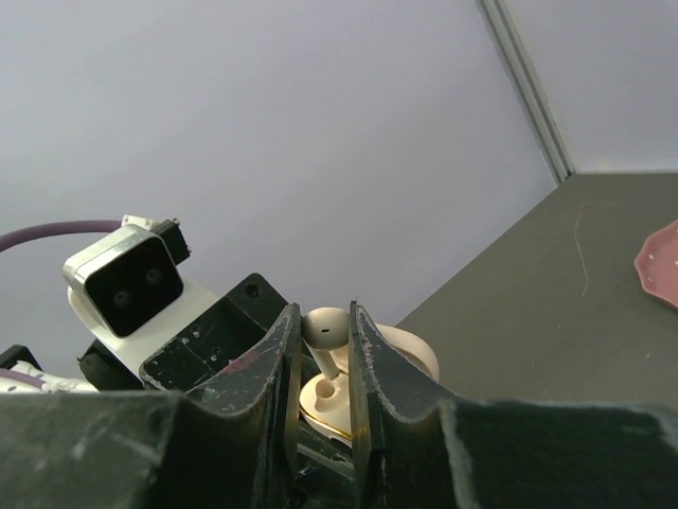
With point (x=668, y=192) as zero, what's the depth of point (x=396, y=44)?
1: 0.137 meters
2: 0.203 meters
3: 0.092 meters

3

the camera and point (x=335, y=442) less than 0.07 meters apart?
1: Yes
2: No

2

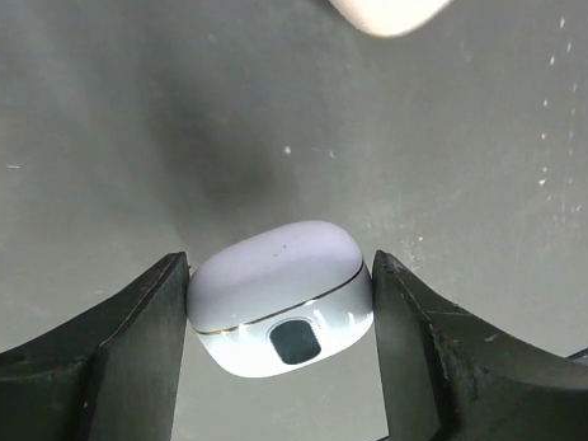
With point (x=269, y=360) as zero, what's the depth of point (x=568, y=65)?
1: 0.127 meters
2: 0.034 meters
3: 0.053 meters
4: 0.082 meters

2

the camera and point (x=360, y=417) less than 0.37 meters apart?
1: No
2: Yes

2

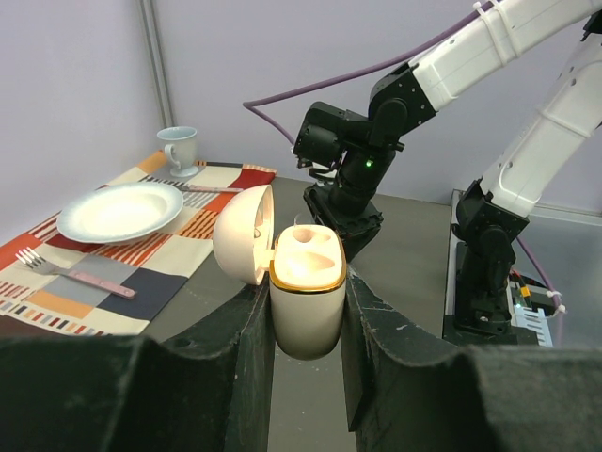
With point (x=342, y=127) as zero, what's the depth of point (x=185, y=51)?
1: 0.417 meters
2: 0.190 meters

1

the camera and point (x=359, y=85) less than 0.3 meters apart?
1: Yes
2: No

2

